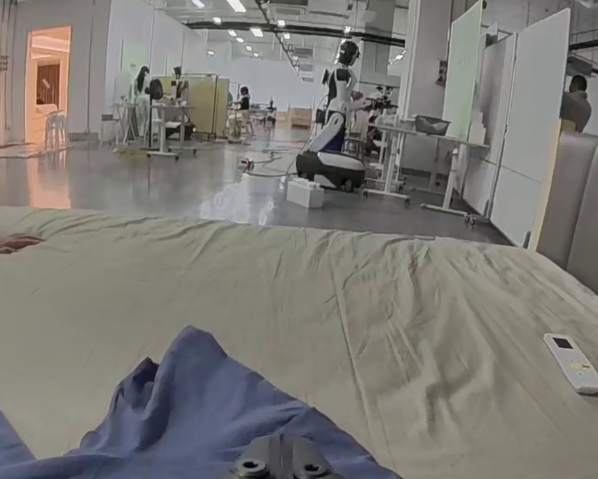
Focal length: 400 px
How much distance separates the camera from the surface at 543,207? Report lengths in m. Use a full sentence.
The distance from the camera to the surface at 543,207 is 0.98 metres.

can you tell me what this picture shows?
a gripper is over a blue cloth on a pale sheet with a white remote to the right, and a big workspace with robots, tables and people is in the background.

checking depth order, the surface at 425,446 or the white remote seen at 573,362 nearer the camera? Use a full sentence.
Comparing the surface at 425,446 with the white remote seen at 573,362, the nearer to the camera is the surface at 425,446.

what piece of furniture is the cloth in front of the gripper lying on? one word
bed

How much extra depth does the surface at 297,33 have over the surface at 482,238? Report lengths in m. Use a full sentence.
With the surface at 482,238 set to zero depth, the surface at 297,33 sits at 3.35 metres.

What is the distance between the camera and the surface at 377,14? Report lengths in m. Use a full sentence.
The depth at the surface at 377,14 is 6.36 metres.

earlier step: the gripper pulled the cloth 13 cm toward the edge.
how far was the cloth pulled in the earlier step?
13 cm

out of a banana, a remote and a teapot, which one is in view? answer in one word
remote

